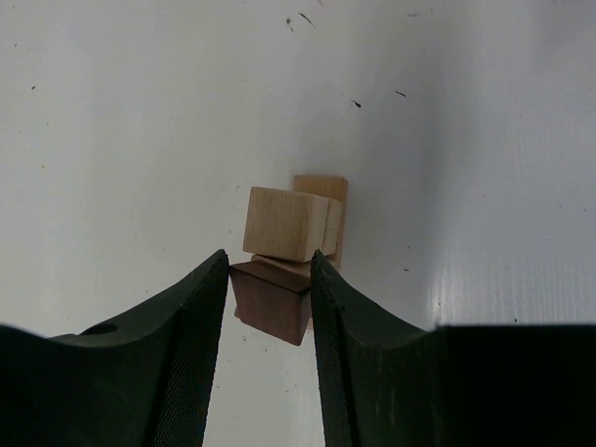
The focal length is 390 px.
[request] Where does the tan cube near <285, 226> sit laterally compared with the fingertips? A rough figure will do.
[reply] 7 mm to the right
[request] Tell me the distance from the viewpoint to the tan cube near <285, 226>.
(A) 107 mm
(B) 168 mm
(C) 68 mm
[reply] B
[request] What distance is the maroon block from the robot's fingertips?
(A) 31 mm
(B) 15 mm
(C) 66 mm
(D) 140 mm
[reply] B
